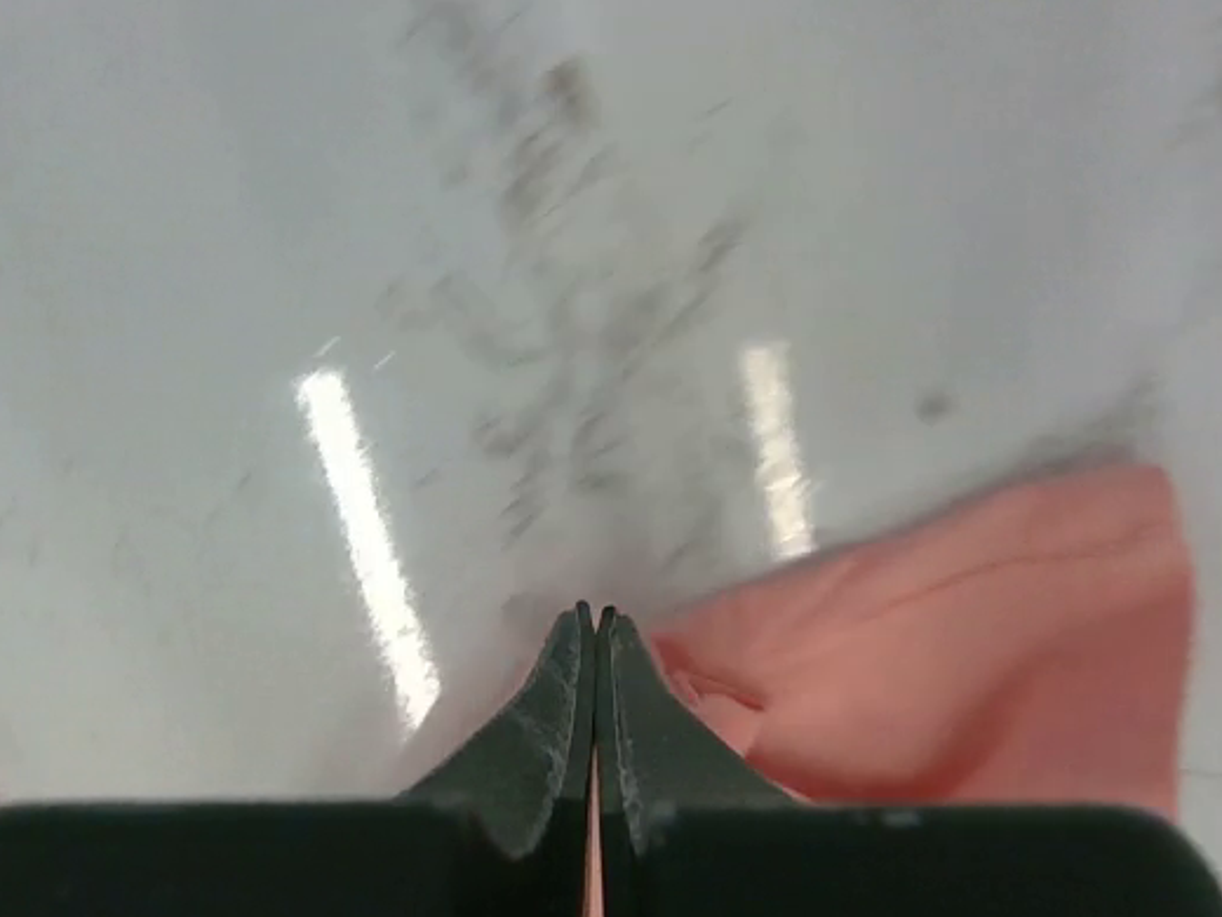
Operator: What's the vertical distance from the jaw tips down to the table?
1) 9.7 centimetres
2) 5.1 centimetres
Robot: 2
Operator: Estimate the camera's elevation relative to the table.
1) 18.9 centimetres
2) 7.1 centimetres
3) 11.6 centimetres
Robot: 1
